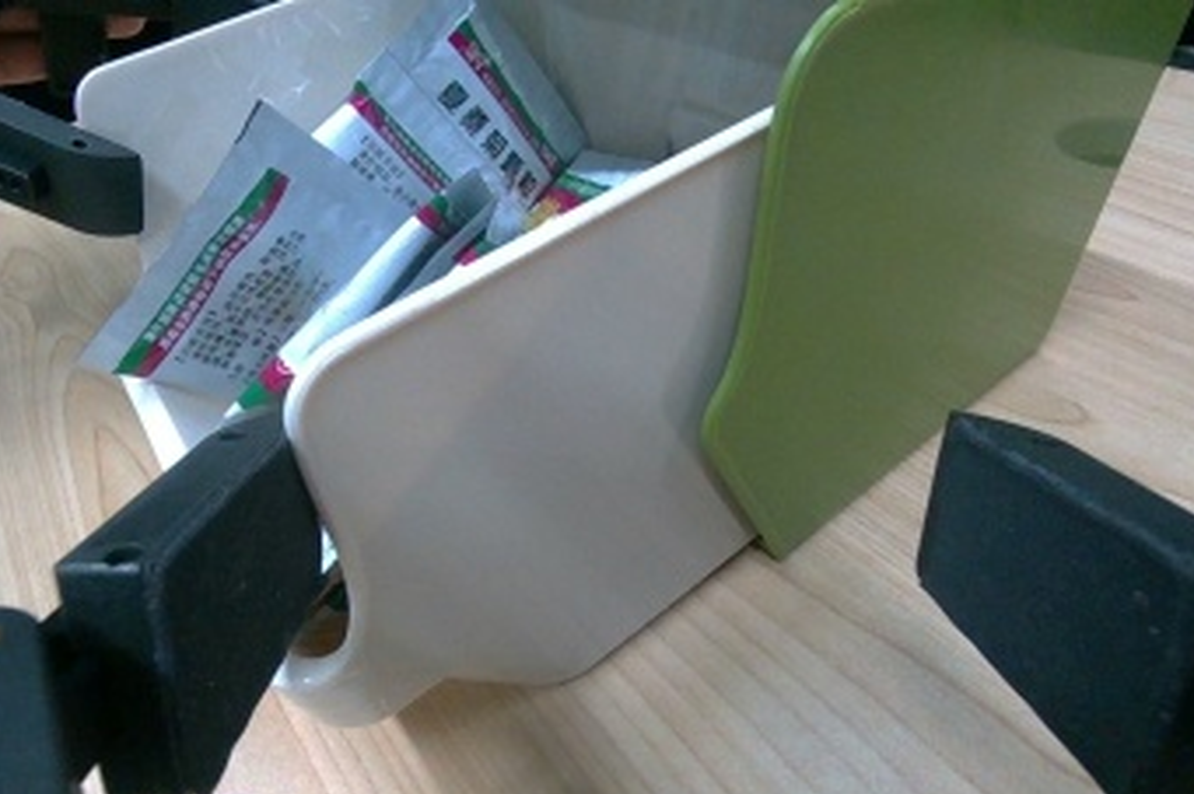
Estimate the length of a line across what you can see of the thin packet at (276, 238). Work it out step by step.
Physical size ≈ 6.6 cm
Edge pixels: (175, 384), (336, 155)
Apparent size = √((336 − 175)² + (384 − 155)²) = 280 px
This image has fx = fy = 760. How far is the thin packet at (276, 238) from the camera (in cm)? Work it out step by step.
Distance = focal length × physical size ÷ apparent size = 760 × 6.6 ÷ 280 = 17.9 cm
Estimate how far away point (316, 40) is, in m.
0.189
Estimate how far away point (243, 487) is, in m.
0.072
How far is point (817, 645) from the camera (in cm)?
17.1
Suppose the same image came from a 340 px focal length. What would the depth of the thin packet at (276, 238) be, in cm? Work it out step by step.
Distance = focal length × physical size ÷ apparent size = 340 × 6.6 ÷ 280 = 8.0 cm
